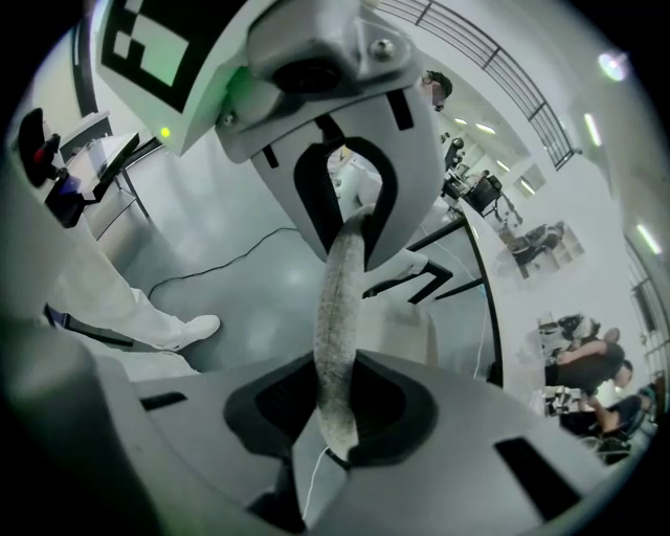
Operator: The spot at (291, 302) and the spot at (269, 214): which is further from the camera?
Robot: the spot at (269, 214)
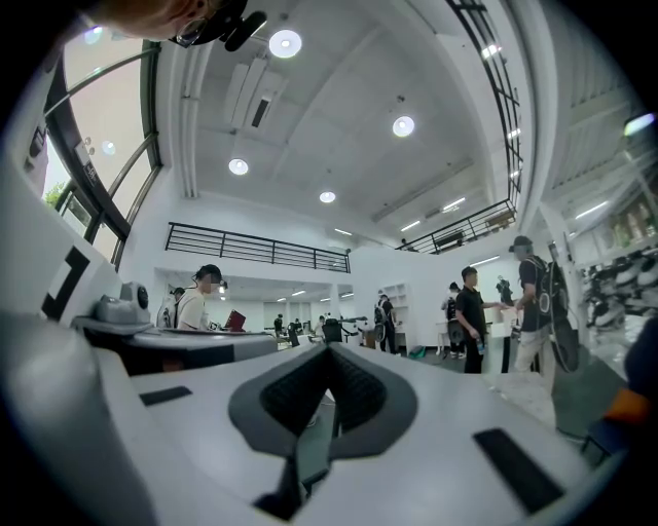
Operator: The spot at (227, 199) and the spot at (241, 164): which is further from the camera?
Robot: the spot at (227, 199)
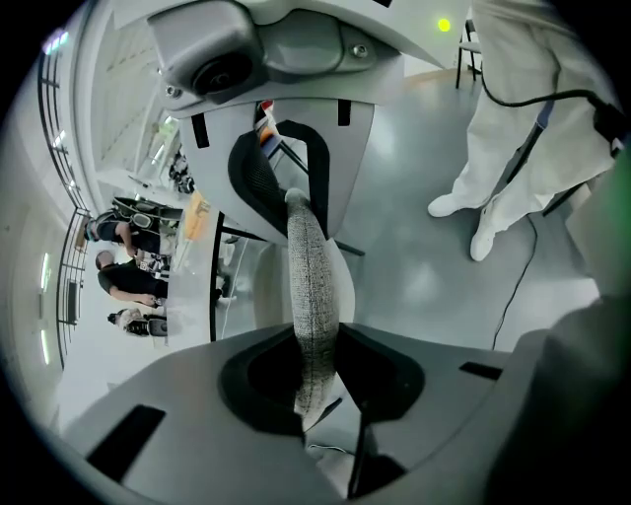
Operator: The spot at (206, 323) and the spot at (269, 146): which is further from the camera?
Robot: the spot at (269, 146)
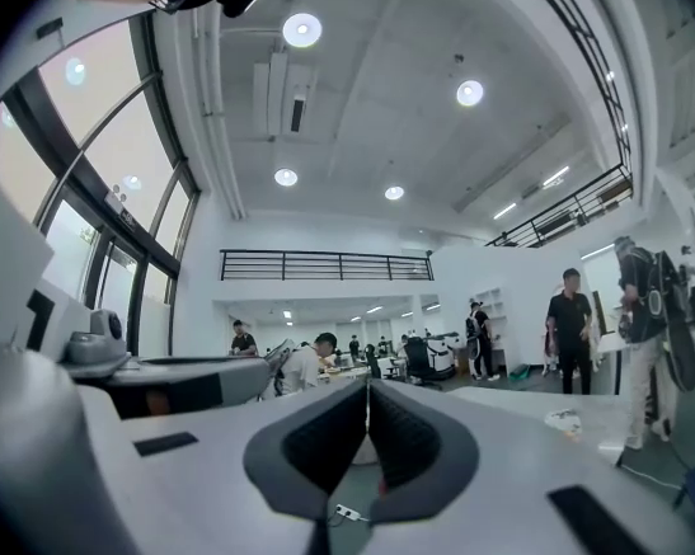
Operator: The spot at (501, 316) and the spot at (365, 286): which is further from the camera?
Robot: the spot at (365, 286)
